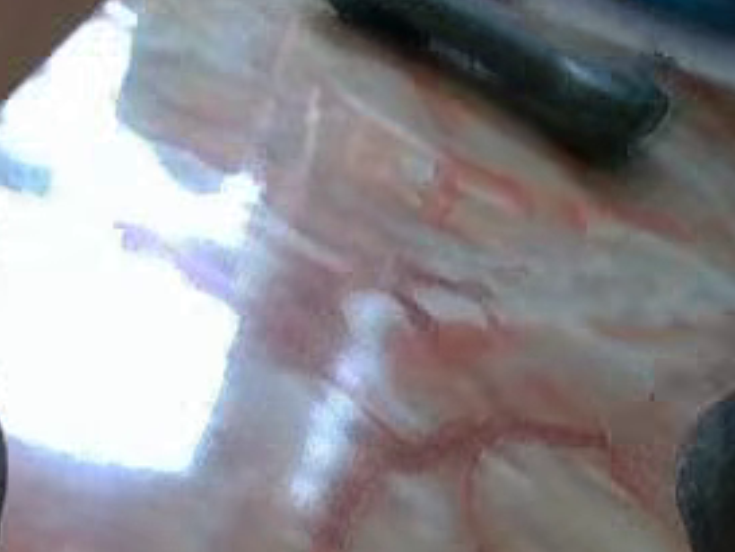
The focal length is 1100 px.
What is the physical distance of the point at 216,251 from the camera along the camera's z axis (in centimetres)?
34.8

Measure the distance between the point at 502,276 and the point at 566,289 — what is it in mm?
27

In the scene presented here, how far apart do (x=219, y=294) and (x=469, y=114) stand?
0.869 ft

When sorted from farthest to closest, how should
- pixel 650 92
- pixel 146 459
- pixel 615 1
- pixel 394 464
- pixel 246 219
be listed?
pixel 615 1, pixel 650 92, pixel 246 219, pixel 394 464, pixel 146 459

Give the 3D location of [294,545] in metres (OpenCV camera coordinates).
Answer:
(-0.017, 0.062, 0.243)

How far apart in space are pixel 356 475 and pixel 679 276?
24.1cm

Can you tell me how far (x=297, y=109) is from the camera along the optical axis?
1.586ft

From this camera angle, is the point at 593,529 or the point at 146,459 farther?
the point at 593,529

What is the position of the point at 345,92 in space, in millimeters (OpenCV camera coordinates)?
(-11, -85, 523)

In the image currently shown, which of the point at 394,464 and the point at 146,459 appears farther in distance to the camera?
the point at 394,464

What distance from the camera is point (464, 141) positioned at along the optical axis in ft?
1.706

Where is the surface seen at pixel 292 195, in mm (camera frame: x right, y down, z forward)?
(-28, -29, 406)

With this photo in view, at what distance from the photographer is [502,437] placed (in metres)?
0.315

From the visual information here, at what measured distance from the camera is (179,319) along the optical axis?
30.7cm

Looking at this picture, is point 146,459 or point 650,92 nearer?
point 146,459

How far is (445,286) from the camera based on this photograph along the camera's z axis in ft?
1.262

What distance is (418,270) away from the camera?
1.272 feet

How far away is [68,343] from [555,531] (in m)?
0.137

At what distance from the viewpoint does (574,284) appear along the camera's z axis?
0.425 metres

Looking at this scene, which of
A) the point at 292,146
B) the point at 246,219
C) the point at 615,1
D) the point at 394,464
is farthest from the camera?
the point at 615,1

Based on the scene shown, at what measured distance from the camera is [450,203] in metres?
0.450

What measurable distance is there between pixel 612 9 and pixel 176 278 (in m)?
0.669

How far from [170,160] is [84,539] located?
20.0cm
